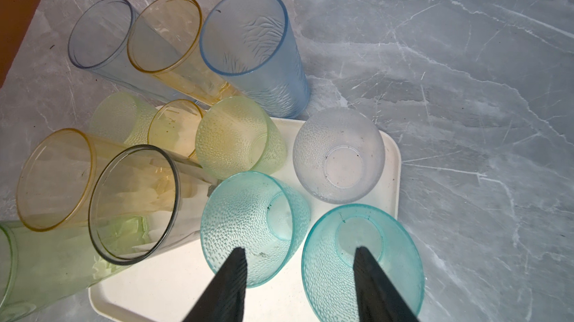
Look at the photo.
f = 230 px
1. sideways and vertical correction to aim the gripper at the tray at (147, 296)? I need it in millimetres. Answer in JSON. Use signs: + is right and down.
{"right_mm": -201, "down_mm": 229}
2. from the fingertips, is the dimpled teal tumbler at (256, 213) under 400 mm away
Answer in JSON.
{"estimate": true}
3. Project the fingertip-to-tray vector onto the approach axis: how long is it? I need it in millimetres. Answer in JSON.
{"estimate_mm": 113}
